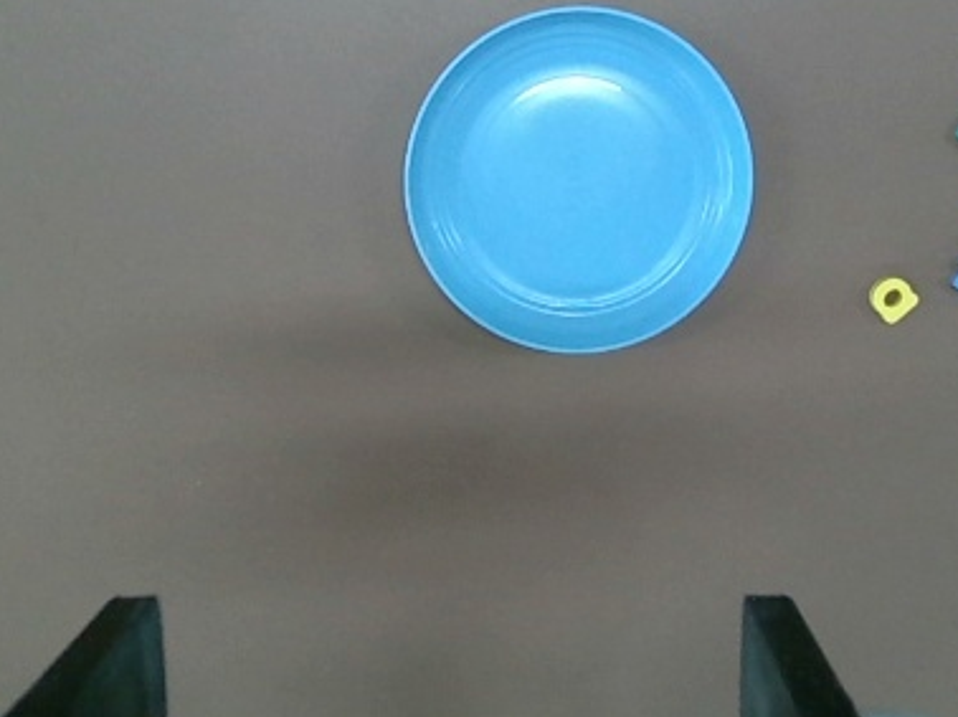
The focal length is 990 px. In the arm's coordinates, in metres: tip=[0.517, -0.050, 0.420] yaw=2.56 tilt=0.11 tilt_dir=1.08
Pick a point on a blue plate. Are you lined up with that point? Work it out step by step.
Blue plate: pixel (579, 148)
Spot straight below the gripper: (492, 216)
Error right in the picture ≈ 0.050 m
Error up in the picture ≈ 0.038 m
Picture right, in the arm's axes = (cos(yaw), sin(yaw)) = (cos(2.56), sin(2.56)) = (-0.836, 0.549)
Picture up, in the arm's axes = (-sin(yaw), cos(yaw)) = (-0.549, -0.836)
Move = error right · picture right + error up · picture up = 0.050 · (-0.836, 0.549) + 0.038 · (-0.549, -0.836) = (-0.063, -0.004) m
Goal = tip + move = (0.517, -0.050) + (-0.063, -0.004) = (0.454, -0.054) m
Length of the move = √((-0.063)² + (-0.004)²) = 0.063 m
Lined up (within 0.02 m)? 0.063 ≥ 0.02, so no
